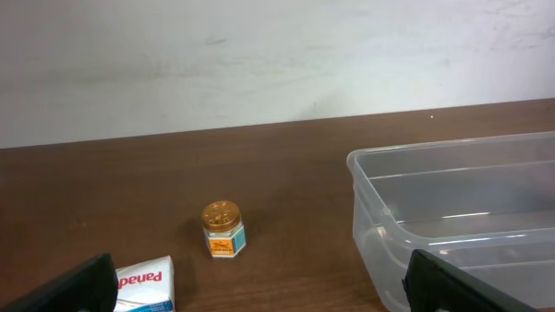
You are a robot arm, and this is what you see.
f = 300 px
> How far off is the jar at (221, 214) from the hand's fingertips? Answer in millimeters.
209 mm
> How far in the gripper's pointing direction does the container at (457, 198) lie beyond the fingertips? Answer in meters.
0.204 m
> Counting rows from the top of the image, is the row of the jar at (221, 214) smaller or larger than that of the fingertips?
Smaller
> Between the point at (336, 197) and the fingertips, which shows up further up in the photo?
The point at (336, 197)
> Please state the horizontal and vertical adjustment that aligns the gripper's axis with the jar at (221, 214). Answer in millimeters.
Left: 43 mm; down: 107 mm
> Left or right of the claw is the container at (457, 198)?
Right
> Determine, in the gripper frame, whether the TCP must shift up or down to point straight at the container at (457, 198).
Down
